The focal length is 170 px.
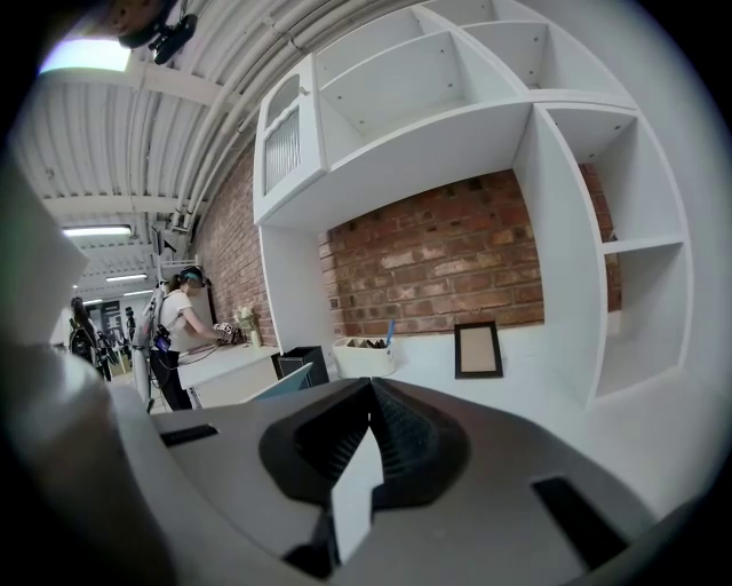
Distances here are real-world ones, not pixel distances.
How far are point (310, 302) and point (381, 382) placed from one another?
53.5 cm

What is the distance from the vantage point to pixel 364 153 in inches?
10.70

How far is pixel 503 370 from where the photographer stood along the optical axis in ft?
1.07

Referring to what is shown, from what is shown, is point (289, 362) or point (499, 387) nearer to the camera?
point (499, 387)

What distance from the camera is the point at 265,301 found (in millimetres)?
1035

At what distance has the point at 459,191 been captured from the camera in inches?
17.71

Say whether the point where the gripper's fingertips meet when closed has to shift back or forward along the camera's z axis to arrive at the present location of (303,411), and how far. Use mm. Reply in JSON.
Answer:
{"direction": "back", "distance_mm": 45}

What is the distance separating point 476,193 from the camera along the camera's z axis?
427 millimetres

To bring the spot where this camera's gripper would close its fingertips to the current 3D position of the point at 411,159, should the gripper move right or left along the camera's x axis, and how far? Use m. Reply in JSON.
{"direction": "right", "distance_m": 0.094}

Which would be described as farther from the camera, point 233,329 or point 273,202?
point 233,329

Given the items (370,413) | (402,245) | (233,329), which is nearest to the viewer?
(370,413)

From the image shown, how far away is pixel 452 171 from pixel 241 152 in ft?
6.29

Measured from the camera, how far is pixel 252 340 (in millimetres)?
1082

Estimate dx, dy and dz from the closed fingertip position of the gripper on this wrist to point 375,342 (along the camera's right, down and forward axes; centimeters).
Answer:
(2.5, 8.9, 38.4)

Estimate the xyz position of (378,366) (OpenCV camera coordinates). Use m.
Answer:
(0.023, 0.202, 0.456)

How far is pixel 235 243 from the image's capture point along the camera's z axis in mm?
1228

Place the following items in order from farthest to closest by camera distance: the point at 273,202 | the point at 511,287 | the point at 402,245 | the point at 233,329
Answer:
the point at 233,329, the point at 402,245, the point at 511,287, the point at 273,202

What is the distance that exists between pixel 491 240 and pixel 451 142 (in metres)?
0.30

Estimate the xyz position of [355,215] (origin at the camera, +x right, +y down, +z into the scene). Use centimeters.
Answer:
(-4.8, -26.2, 55.1)

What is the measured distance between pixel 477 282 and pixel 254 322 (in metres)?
1.34

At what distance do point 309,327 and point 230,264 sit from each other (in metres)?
1.35

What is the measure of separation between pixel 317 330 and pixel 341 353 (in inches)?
6.37

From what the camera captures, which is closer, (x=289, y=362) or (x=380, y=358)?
(x=289, y=362)

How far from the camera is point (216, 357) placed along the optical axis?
37.14 inches

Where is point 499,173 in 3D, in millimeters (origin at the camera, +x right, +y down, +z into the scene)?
(386, -358, 381)

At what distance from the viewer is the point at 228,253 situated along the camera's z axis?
1.33 metres

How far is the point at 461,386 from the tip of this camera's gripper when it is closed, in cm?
34.6
